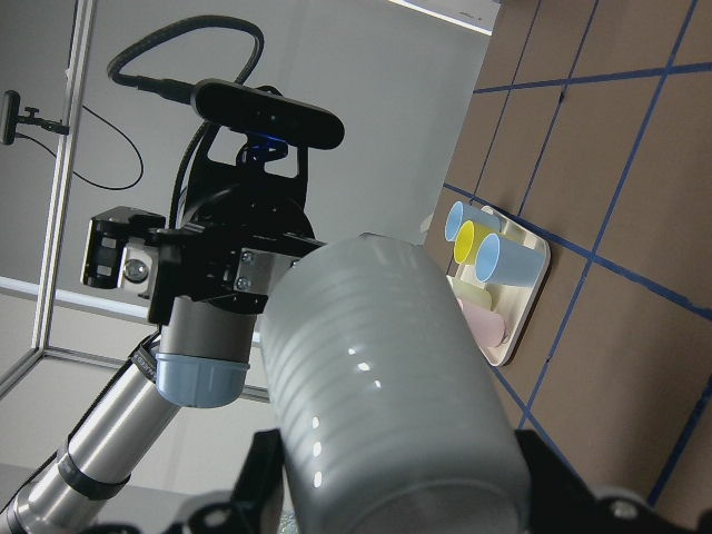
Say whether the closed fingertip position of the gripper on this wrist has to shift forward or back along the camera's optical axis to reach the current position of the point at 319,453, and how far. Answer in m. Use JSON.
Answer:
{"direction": "back", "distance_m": 0.034}

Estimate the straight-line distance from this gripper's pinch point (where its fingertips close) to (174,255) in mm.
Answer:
116

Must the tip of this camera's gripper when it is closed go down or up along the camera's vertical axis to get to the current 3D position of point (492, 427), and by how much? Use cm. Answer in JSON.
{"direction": "up", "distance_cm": 1.9}

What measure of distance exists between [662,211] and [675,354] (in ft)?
0.527

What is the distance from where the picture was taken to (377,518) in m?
0.119

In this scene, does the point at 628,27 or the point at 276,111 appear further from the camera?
the point at 628,27

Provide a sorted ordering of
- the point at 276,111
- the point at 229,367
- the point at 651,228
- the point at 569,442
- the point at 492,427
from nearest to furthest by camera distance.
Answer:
the point at 492,427 → the point at 276,111 → the point at 229,367 → the point at 651,228 → the point at 569,442

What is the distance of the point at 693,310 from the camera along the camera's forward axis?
1.627 feet

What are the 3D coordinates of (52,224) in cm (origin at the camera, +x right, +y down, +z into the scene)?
(-74.0, -9.5, 122.6)

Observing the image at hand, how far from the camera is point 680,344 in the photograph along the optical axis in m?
0.501

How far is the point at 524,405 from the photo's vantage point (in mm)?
741

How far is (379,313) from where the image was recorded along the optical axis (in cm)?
14.7

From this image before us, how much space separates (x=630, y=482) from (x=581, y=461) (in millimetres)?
80

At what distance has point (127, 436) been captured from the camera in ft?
1.687

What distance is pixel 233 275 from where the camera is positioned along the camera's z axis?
22.6cm

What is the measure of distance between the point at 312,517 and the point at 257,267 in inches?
4.95

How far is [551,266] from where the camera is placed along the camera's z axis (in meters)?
0.761

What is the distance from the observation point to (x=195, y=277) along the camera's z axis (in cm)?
22.2

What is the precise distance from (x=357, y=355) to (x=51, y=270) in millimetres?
1350

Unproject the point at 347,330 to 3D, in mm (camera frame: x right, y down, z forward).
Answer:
(-4, 19, 145)

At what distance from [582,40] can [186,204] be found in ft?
2.553

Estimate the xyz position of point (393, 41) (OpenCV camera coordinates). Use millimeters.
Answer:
(118, -849, 1966)

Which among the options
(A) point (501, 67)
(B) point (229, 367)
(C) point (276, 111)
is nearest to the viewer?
(C) point (276, 111)

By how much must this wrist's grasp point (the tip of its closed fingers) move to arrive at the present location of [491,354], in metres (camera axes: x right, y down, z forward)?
(0.202, 0.090, 0.691)

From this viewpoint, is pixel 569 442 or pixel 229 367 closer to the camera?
pixel 229 367

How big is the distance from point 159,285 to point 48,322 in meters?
1.317

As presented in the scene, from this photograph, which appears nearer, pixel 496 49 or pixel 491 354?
pixel 491 354
